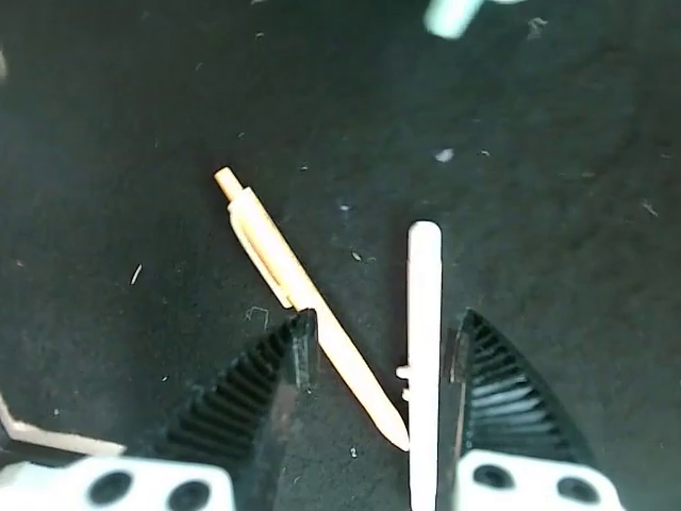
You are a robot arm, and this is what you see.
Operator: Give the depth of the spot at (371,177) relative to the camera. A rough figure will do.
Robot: 20 cm
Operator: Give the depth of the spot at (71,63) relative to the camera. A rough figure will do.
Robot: 17 cm
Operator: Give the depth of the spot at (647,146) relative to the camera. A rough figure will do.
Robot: 21 cm
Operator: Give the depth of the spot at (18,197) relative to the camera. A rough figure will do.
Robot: 18 cm
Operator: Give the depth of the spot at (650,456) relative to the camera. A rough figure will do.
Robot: 26 cm
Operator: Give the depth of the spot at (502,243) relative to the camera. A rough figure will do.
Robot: 21 cm
